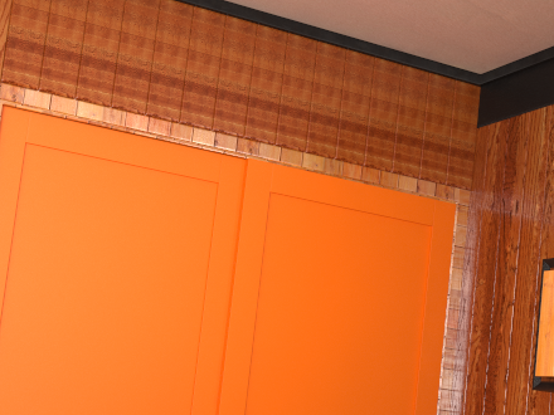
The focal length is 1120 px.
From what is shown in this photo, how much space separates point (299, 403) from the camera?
12.6 feet

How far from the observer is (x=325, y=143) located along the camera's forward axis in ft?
13.1

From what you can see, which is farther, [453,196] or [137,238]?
[453,196]

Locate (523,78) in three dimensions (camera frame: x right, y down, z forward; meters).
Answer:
(0.89, -0.46, 4.07)

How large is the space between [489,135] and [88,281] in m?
1.61

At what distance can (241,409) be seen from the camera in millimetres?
3725

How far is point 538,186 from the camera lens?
153 inches

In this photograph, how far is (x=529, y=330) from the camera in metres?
3.76

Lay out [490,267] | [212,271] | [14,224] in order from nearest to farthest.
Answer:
1. [14,224]
2. [212,271]
3. [490,267]

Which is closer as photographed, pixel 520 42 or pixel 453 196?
pixel 520 42

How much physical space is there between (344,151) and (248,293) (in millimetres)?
636

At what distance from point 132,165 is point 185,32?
0.49m

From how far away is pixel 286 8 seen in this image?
12.7 feet

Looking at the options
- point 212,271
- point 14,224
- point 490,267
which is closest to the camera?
point 14,224

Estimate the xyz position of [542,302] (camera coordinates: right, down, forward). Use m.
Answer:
(0.77, 0.28, 3.24)

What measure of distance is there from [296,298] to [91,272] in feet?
2.40

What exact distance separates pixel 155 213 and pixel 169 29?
61 cm

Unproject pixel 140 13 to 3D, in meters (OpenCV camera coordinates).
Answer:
(-0.45, -0.64, 3.74)

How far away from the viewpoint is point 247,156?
3860 millimetres

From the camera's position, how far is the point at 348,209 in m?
4.02

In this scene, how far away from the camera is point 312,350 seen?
3.88 meters

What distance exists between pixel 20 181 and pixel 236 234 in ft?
2.45

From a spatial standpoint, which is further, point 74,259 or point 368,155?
point 368,155
